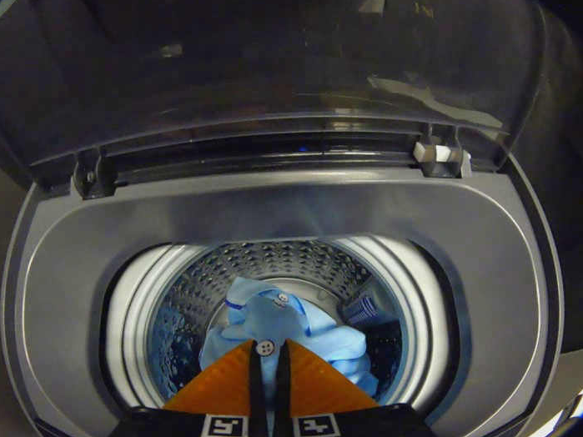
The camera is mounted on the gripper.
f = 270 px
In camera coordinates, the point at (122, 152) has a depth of 6.1 inches.
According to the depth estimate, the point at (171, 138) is 6.0 inches from the camera.
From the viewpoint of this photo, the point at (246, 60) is 4.4 inches away.
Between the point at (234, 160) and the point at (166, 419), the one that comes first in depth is the point at (166, 419).
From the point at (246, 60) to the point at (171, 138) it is 2.9 inches.
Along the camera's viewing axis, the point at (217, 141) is 6.3 inches out.
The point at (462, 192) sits 6.2 inches from the camera.
